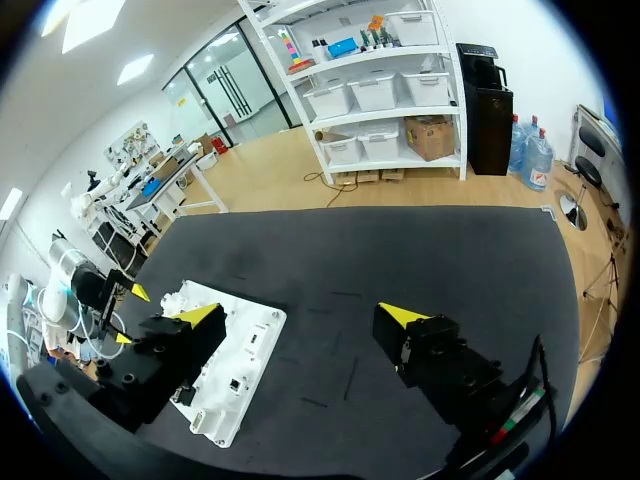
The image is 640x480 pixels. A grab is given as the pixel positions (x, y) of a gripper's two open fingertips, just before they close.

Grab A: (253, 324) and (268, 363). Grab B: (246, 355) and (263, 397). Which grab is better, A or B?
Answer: A

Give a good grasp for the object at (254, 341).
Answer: [[247, 364], [273, 318]]

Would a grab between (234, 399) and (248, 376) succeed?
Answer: Yes

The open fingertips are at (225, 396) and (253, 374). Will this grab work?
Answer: Yes

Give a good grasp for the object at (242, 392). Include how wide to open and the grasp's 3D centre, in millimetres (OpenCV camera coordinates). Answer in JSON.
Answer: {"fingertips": [[225, 381], [260, 393]], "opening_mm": 66, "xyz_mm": [-95, 217, 231]}

